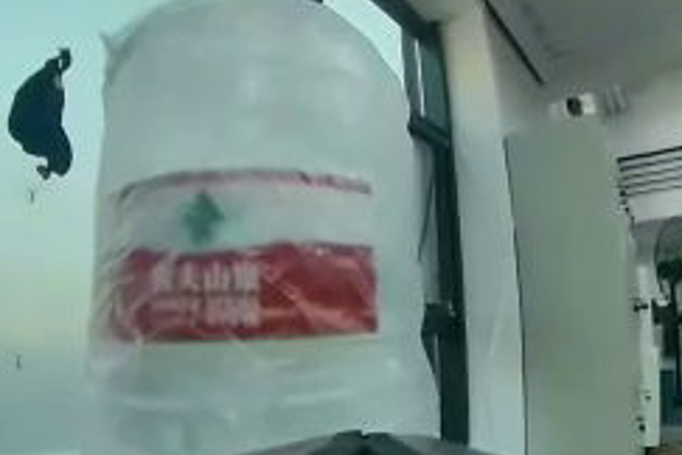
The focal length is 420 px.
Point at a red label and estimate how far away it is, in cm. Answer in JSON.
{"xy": [287, 287], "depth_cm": 24.0}
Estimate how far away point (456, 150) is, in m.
1.974
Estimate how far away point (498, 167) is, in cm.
183.6
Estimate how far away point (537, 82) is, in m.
2.822
